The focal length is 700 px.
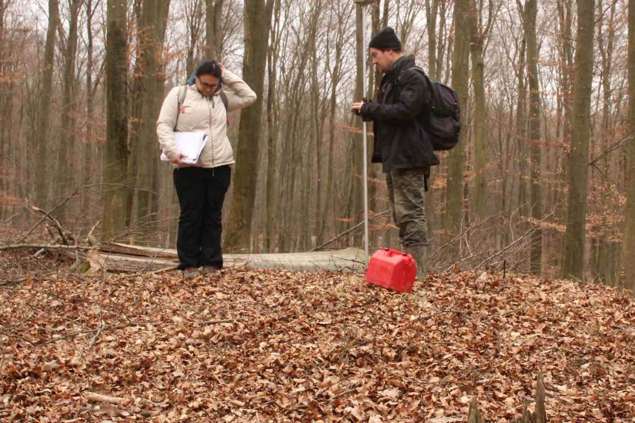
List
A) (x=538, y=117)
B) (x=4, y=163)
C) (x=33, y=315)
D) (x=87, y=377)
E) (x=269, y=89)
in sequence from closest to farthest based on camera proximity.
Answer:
1. (x=87, y=377)
2. (x=33, y=315)
3. (x=538, y=117)
4. (x=269, y=89)
5. (x=4, y=163)

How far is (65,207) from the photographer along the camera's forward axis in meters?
12.1

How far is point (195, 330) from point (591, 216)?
17358 millimetres

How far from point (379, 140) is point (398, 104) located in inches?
16.4

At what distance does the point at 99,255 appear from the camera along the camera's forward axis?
320 inches

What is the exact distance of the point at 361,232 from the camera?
15.4 metres

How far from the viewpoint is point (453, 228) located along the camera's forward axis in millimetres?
11905

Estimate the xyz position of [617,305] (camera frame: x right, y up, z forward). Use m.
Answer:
(2.80, -0.87, 6.26)

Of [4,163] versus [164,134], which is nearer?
[164,134]

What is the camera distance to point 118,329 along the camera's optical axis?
5839 millimetres

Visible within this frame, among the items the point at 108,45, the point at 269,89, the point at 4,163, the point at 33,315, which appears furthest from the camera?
the point at 4,163

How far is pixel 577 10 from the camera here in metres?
11.3

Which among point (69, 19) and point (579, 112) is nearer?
point (579, 112)

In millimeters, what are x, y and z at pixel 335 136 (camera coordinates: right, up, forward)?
(983, 4008, 37506)

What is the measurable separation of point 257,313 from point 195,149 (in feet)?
6.44

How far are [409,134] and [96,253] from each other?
3.94 meters

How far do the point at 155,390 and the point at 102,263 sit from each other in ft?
11.4

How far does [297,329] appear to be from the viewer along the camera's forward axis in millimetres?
5608

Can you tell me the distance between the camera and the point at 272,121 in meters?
22.6

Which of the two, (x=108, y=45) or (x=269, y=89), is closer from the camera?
(x=108, y=45)

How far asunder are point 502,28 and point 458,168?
16.7 metres

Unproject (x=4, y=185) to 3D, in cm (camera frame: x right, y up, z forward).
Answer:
(-1398, 113, 3309)

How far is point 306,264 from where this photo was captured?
8.75 metres
